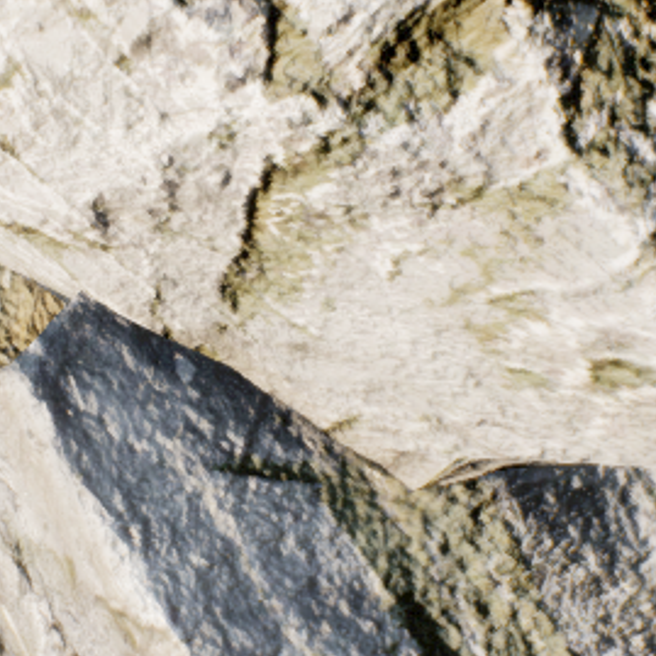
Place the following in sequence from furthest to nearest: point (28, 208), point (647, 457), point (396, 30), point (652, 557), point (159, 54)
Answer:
point (652, 557)
point (28, 208)
point (647, 457)
point (159, 54)
point (396, 30)

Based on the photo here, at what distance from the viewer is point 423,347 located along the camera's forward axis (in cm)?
465

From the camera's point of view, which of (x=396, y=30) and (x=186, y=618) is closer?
(x=396, y=30)

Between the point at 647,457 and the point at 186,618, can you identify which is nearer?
the point at 647,457

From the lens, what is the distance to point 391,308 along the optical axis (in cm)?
455

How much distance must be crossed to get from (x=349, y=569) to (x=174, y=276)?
2.53 meters

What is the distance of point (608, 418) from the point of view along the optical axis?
4.08 metres

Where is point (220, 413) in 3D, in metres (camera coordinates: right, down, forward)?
(-0.89, 0.67, 6.10)

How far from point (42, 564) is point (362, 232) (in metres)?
4.37

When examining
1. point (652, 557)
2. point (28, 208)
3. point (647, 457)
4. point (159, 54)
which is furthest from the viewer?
point (652, 557)

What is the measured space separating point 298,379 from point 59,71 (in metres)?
2.76

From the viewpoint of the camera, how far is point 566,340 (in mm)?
3927

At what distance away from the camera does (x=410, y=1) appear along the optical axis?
292 cm

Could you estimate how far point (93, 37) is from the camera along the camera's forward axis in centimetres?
361

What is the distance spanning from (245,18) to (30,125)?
5.98 ft

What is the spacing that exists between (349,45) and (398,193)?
832 millimetres

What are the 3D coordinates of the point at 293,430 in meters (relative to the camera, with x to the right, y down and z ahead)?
(-0.32, 0.79, 6.12)

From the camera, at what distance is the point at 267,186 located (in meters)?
4.07

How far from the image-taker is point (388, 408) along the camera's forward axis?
17.5 ft

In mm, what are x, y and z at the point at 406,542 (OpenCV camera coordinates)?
(509, 1589, 6014)

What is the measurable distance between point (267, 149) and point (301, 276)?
1172 mm

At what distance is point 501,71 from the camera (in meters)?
3.18

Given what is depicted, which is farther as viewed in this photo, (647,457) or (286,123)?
(647,457)
